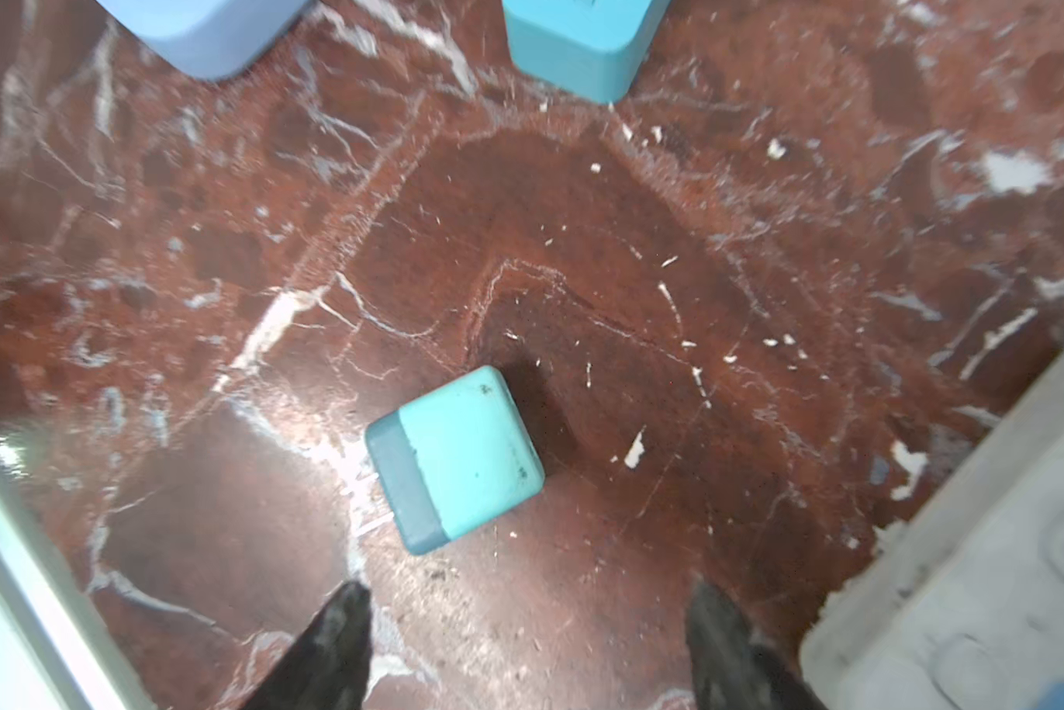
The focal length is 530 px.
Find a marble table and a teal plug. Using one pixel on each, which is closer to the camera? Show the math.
Marble table: pixel (644, 225), depth ≈ 19.3 cm
Teal plug: pixel (454, 460), depth ≈ 16.2 cm
Compare the depths: 16.2 < 19.3
Answer: teal plug
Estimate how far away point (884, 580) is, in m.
0.153
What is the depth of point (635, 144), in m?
0.197
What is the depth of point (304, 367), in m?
0.199
